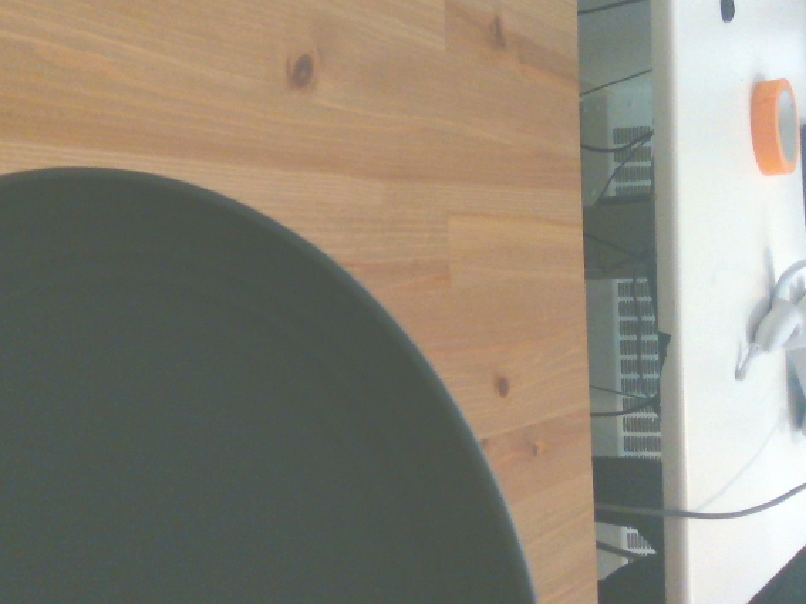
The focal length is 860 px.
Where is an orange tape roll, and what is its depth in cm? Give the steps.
Pixel: (775, 125)
Opposite edges: (769, 80), (781, 175)
Size in pixels = √((781 − 769)² + (175 − 80)²) = 96 px
Physical size ≈ 10.7 cm
Distance = focal length × physical size ÷ size in pixels = 860 × 10.7 ÷ 96 = 95.9 cm
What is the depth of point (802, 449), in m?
1.062
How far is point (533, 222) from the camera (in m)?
0.588
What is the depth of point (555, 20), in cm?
61.9
